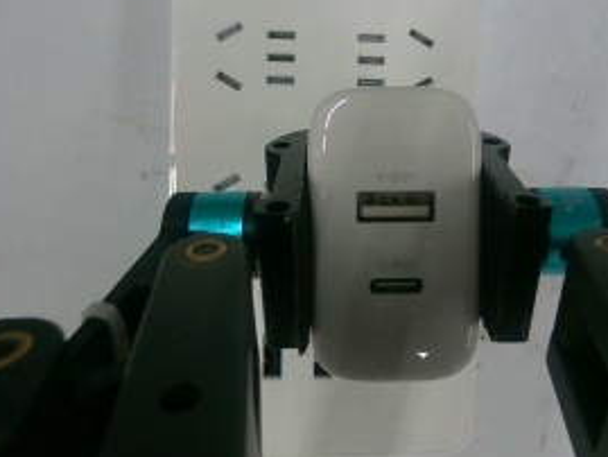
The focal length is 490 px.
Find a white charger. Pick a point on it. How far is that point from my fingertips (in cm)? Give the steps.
Where the fingertips would meet: pixel (382, 227), depth ≈ 11.2 cm
White charger: pixel (394, 136), depth ≈ 9.4 cm
Forward = object depth - fingertip depth = 9.4 - 11.2 = -1.8 cm
Right of the fingertips ≈ 0.1 cm
Down from the fingertips ≈ -1.8 cm
Straight-line distance = √(forward² + right² + down²) = √((-1.8)² + 0.1² + (-1.8)²) = 2.5 cm
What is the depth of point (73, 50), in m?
0.161
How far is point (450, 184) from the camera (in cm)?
9.4
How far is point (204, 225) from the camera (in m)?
0.090
